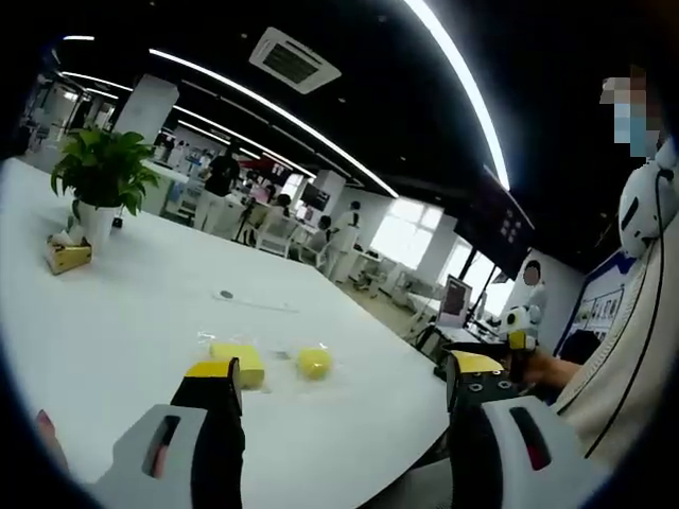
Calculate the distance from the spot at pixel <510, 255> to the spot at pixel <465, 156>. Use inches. About 104 inches.
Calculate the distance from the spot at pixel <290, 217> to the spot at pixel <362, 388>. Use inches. About 98 inches.
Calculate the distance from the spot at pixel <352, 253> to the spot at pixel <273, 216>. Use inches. About 87 inches.
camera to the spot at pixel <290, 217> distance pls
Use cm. About 273 centimetres.
